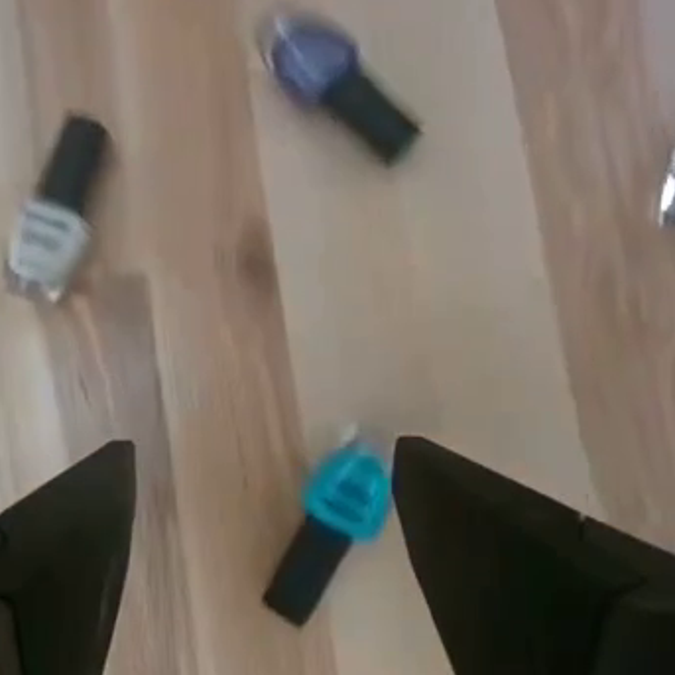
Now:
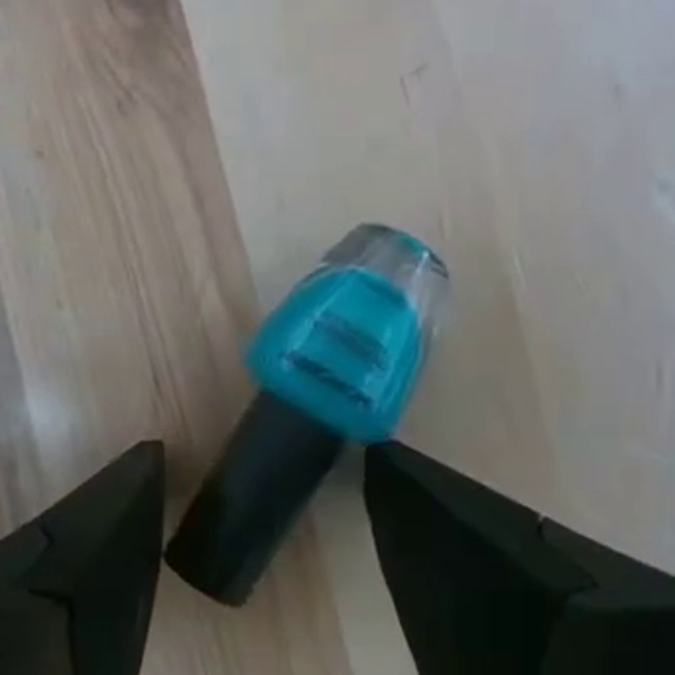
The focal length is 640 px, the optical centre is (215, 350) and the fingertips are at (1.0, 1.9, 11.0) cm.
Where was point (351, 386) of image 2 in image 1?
[354, 514]
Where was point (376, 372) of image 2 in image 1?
[367, 507]
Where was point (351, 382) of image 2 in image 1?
[354, 512]
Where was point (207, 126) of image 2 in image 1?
[287, 357]
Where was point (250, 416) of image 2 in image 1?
[302, 528]
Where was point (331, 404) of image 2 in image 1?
[344, 527]
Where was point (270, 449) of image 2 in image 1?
[313, 546]
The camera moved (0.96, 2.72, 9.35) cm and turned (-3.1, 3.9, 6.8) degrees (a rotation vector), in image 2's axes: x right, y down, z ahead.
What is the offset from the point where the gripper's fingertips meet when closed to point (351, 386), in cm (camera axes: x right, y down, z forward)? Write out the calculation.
Same point in image 1: (354, 514)
Lens distortion: small
Corrected for the turn = (354, 514) rotated by (3.1, -3.9, -6.8) degrees = (324, 461)
Disparity in y = 461 - 386 = 75 px
Pixels from centre = 461 - 350 = 111 px
Depth = (focal length × move down - pixels from centre × move ahead) / disparity = (640 × 2.72 - 111 × 9.35) / 75 = (1740.8 - 1037.85) / 75 = 702.95 / 75 = 9.4 cm
Right of the camera = (x - centre x) × depth / focal length = (351 - 215) × 9.4 / 640 = 2.0 cm
Down from the camera = (y - centre y) × depth / focal length = (386 - 350) × 9.4 / 640 = 0.5 cm
Offset = (right, down, depth) - fingertips = (2.0, 0.5, 9.4) - (1.0, 1.9, 11.0) = (1.0, -1.4, -1.6) cm
Between the fingers? no
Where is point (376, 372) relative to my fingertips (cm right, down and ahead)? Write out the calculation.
Same point in image 1: (367, 507)
Lens distortion: small
Corrected for the turn = (367, 507) rotated by (3.1, -3.9, -6.8) degrees = (335, 453)
Disparity in y = 453 - 372 = 81 px
Pixels from centre = 453 - 350 = 103 px
Depth = (focal length × move down - pixels from centre × move ahead) / disparity = (640 × 2.72 - 103 × 9.35) / 81 = (1740.8 - 963.05) / 81 = 777.75 / 81 = 9.6 cm
Right of the camera = (x - centre x) × depth / focal length = (376 - 215) × 9.6 / 640 = 2.4 cm
Down from the camera = (y - centre y) × depth / focal length = (372 - 350) × 9.6 / 640 = 0.3 cm
Offset = (right, down, depth) - fingertips = (2.4, 0.3, 9.6) - (1.0, 1.9, 11.0) = (1.4, -1.6, -1.4) cm
Between the fingers? no
